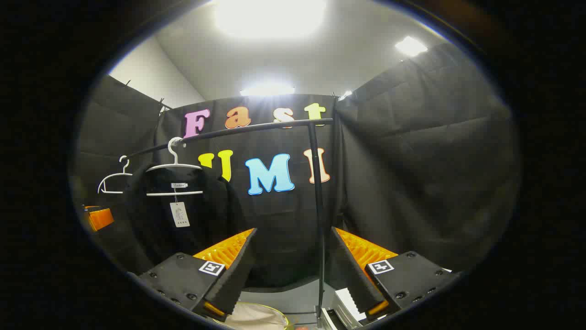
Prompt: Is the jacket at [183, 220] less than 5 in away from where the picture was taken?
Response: No

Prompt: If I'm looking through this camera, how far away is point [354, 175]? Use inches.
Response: Depth: 36.8 in.

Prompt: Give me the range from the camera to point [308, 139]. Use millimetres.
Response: It's roughly 1114 mm from the lens.

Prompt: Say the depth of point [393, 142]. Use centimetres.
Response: Around 66.5 cm.

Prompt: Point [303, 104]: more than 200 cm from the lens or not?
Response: No

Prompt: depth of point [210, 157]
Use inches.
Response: About 39.6 in.

